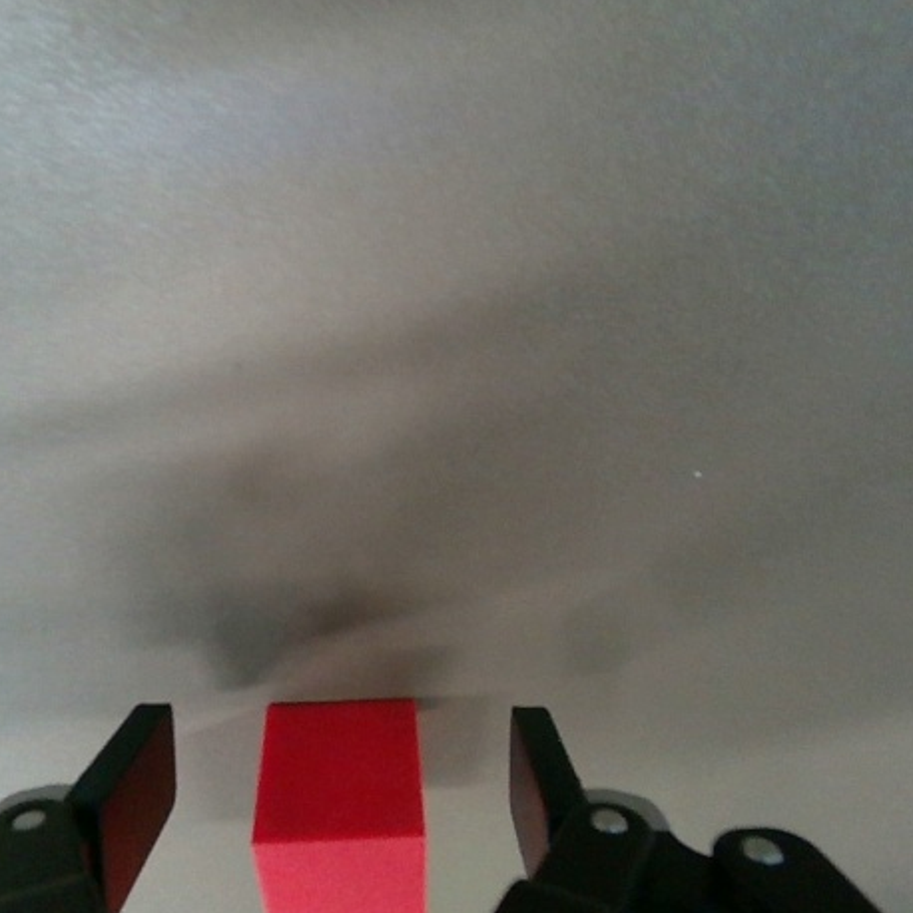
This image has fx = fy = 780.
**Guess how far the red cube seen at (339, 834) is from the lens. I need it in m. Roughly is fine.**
0.14 meters

